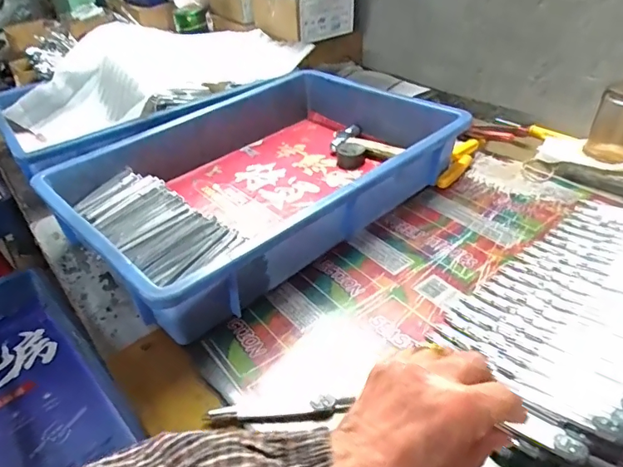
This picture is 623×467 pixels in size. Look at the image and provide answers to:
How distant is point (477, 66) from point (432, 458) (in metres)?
0.629

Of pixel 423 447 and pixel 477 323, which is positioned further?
pixel 477 323

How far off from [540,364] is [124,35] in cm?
80.7

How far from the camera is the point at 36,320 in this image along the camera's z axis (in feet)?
2.154

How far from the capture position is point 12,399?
0.558 m

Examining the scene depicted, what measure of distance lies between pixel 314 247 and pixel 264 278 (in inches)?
2.53

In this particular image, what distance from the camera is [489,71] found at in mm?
700

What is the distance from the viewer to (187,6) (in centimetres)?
91.0

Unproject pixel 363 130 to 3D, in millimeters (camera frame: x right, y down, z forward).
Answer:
(74, -150, 697)

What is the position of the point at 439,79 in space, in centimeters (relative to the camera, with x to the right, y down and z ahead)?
(21.0, -25.5, 79.4)

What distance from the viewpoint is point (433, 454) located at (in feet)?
0.757

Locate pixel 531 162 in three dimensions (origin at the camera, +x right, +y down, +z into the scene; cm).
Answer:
(28.1, -9.1, 62.3)

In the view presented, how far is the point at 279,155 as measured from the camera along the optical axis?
2.159 feet

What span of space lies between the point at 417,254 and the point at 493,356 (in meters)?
0.151

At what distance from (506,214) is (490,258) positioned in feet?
0.276

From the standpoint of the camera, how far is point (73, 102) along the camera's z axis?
0.766 metres

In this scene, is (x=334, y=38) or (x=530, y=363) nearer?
(x=530, y=363)

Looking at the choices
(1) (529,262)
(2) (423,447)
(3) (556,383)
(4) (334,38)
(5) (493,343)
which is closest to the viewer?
(2) (423,447)

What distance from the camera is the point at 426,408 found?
23.9cm

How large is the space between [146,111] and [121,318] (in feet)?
1.028

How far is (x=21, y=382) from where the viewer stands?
1.901 feet

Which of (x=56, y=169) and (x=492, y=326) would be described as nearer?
(x=492, y=326)

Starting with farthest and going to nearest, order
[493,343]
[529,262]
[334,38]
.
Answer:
[334,38]
[529,262]
[493,343]
